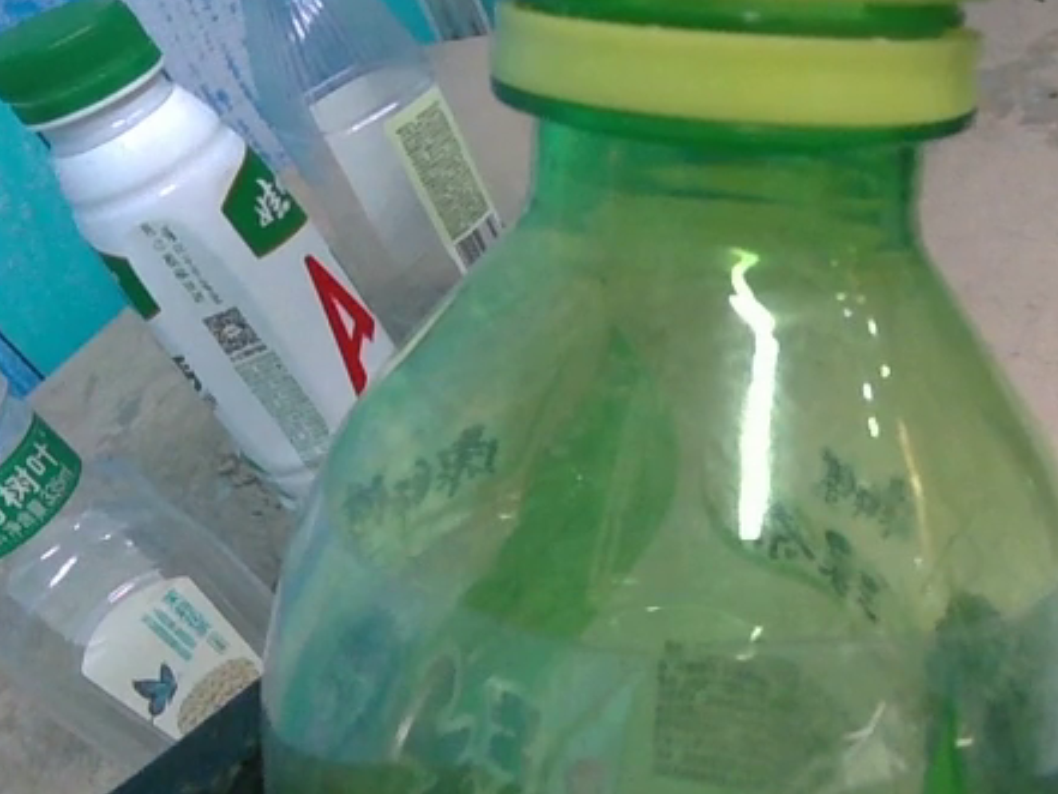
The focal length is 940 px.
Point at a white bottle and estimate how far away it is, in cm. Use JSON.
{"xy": [214, 253], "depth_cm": 26.5}
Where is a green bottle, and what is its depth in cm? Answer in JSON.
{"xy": [689, 574], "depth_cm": 5.2}
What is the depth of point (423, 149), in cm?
37.6
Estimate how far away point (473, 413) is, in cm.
6.2
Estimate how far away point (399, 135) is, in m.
0.367
